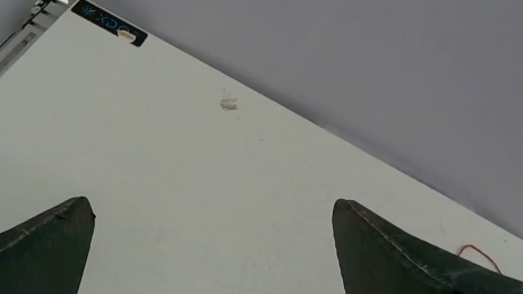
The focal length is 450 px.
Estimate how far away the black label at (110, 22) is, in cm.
63.9
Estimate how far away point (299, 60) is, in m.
0.632
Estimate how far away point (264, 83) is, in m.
0.685
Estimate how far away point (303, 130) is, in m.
0.684
